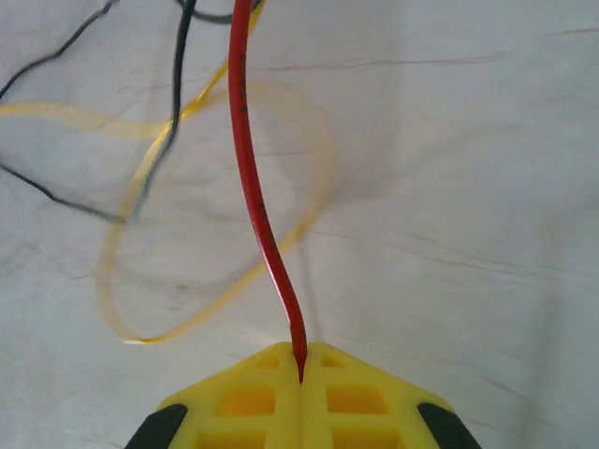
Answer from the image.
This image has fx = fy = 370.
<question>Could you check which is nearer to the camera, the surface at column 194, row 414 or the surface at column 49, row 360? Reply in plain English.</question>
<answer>Between the surface at column 194, row 414 and the surface at column 49, row 360, the one more in the foreground is the surface at column 194, row 414.</answer>
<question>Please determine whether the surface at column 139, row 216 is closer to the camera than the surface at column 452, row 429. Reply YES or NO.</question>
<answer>NO</answer>
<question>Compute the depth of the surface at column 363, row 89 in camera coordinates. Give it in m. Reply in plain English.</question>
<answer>The distance from the camera to the surface at column 363, row 89 is 0.108 m.</answer>
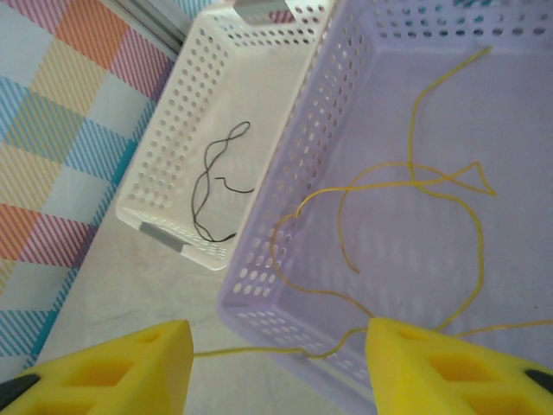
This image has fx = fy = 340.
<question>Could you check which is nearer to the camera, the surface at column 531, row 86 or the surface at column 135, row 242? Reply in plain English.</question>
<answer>Between the surface at column 531, row 86 and the surface at column 135, row 242, the one more in the foreground is the surface at column 531, row 86.</answer>
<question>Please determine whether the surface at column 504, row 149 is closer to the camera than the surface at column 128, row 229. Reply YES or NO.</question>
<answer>YES</answer>
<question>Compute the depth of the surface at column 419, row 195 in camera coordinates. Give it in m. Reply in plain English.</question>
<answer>The distance from the camera to the surface at column 419, row 195 is 0.311 m.</answer>
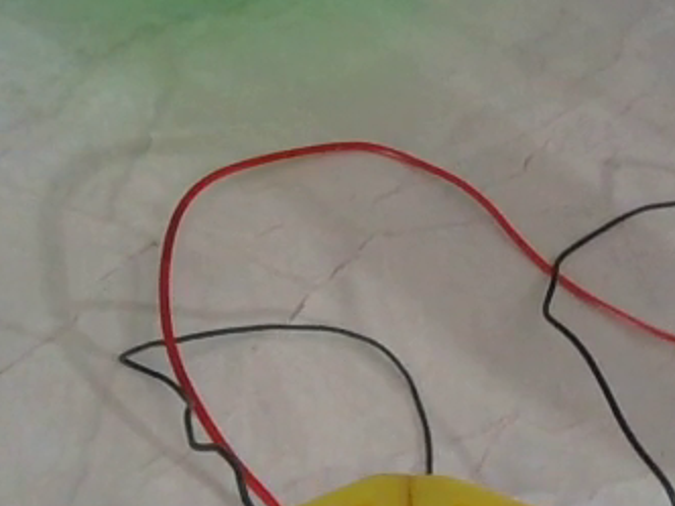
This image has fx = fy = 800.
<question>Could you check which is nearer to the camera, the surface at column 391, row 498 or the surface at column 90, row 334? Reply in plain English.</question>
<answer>Between the surface at column 391, row 498 and the surface at column 90, row 334, the one more in the foreground is the surface at column 391, row 498.</answer>
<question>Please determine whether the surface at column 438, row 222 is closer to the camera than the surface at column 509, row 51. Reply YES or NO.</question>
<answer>YES</answer>
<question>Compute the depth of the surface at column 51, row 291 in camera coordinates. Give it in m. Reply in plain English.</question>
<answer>The distance from the camera to the surface at column 51, row 291 is 0.256 m.</answer>
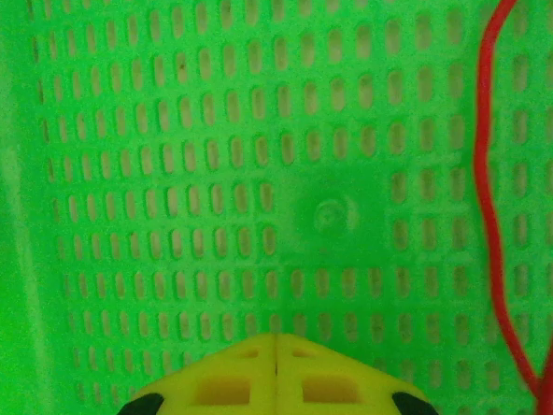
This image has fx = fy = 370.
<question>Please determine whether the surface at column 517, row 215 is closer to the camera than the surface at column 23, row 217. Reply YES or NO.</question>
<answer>YES</answer>
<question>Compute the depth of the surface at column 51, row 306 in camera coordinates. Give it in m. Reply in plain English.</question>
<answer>The distance from the camera to the surface at column 51, row 306 is 0.110 m.</answer>
